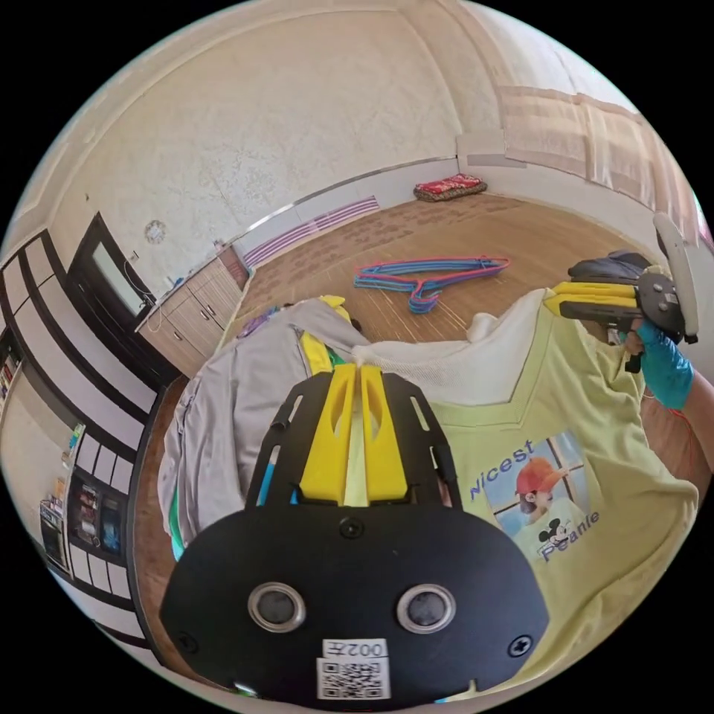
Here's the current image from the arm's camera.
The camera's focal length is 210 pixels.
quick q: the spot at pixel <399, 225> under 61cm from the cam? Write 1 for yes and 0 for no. 0
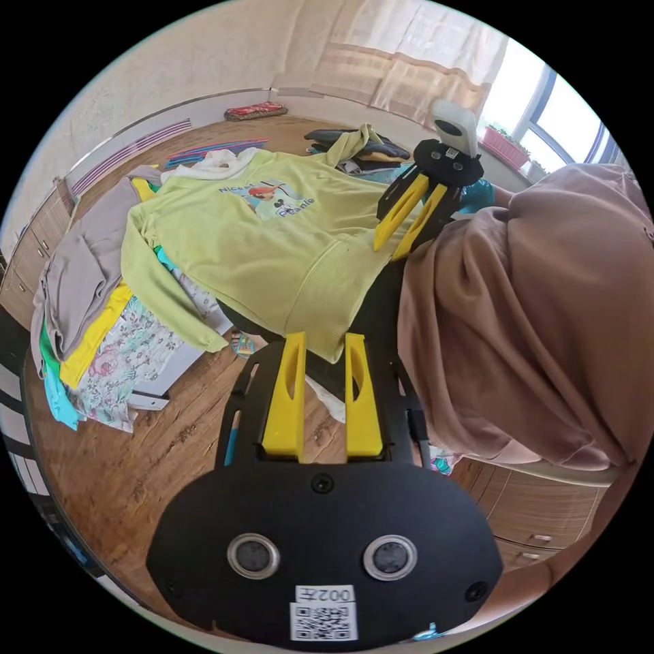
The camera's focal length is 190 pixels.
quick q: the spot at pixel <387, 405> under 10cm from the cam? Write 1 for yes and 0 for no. 1
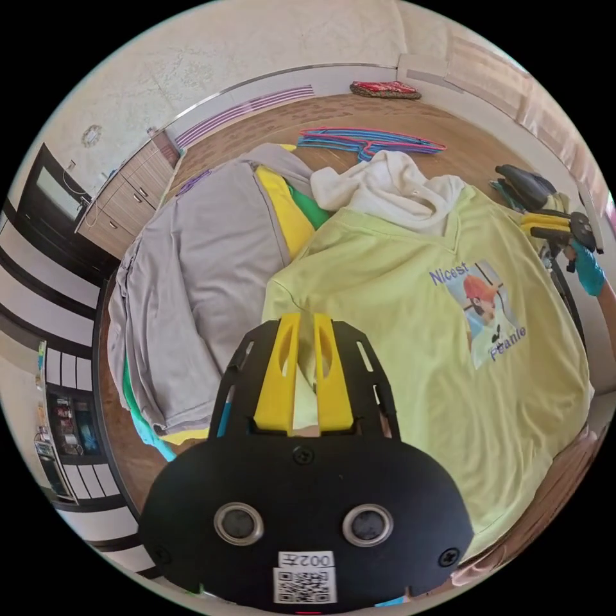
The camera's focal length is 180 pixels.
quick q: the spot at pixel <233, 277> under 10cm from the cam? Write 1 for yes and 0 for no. 0
